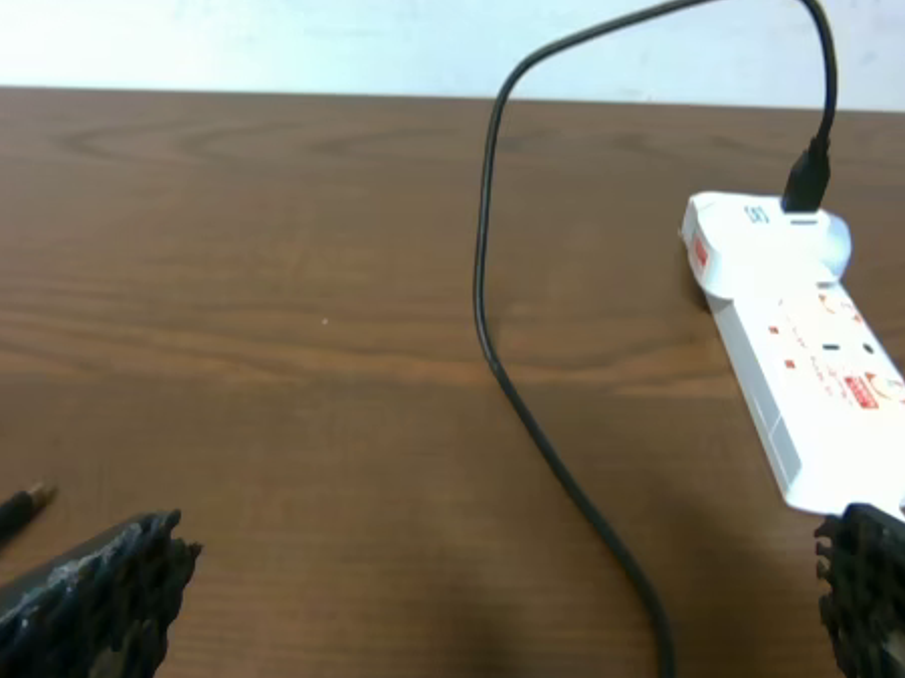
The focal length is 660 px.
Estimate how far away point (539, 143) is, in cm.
49.1
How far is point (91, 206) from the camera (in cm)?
42.5
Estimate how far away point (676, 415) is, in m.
0.284
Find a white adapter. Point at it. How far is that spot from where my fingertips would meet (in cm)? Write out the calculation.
Where the fingertips would meet: pixel (489, 574), depth: about 9.5 cm
White adapter: pixel (855, 449), depth: about 23.5 cm
Ahead = object depth - fingertip depth = 23.5 - 9.5 = 14.0 cm
Right of the fingertips: about 13.3 cm
Down from the fingertips: about 0.7 cm
Straight-line distance = sqrt(ahead^2 + right^2 + down^2) = sqrt(14.0^2 + 13.3^2 + 0.7^2) = 19.3 cm
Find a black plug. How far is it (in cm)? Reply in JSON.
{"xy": [811, 170], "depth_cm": 29.9}
